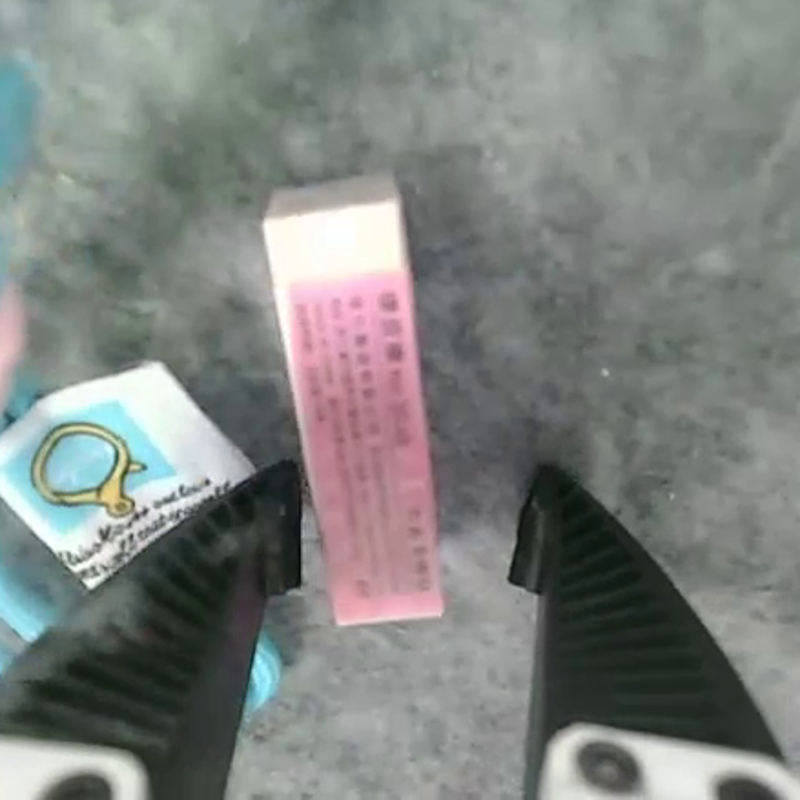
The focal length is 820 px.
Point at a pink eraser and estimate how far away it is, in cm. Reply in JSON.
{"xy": [338, 252], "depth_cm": 9.3}
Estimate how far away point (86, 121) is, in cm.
10.2
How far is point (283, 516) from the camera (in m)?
0.111
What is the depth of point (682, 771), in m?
0.072
